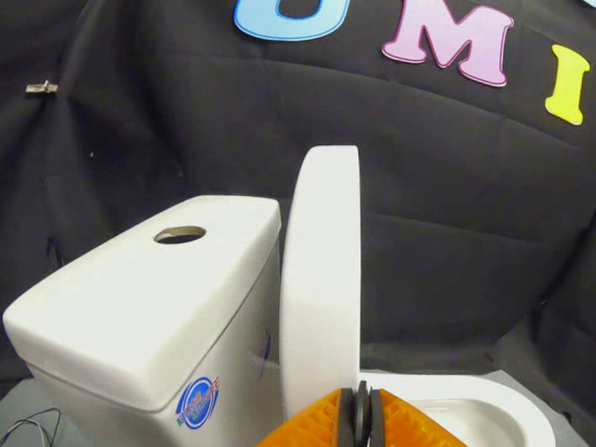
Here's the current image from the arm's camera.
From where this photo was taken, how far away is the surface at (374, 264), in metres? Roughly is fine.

0.86 m

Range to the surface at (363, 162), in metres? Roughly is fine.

0.78 m

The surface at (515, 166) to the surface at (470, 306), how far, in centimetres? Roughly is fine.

52 cm

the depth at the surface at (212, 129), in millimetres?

762 mm

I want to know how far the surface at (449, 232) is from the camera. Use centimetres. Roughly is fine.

83 cm

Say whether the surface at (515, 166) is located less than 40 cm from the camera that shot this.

Nope

